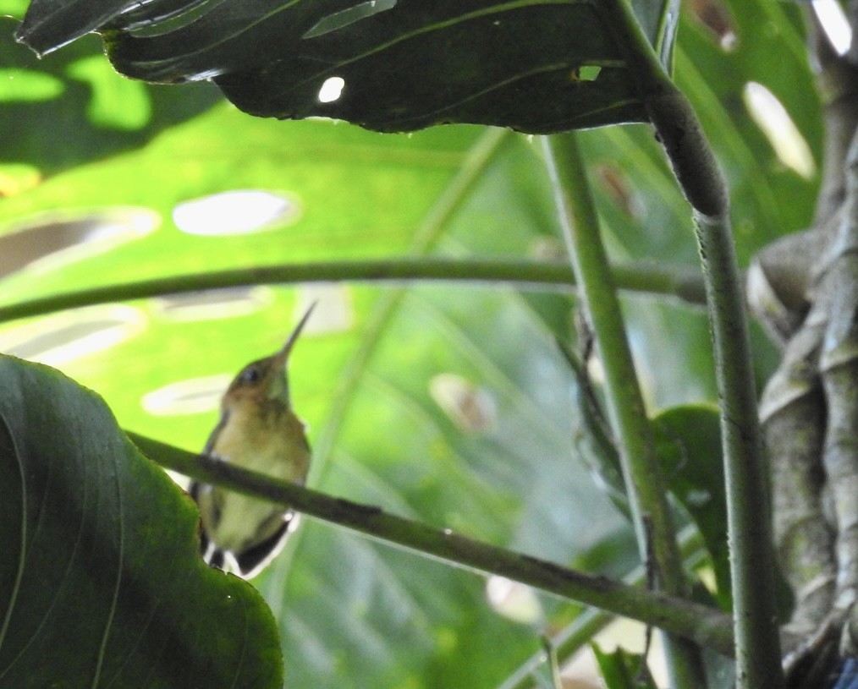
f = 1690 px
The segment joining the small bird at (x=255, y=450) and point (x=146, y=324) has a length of 0.06 m.
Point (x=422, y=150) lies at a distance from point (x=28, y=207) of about 0.13 m.
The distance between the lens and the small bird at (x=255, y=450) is 0.57 m.
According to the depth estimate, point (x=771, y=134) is 0.52 m from the camera.
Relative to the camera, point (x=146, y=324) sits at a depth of 0.55 m.
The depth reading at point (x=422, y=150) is 0.55 m.
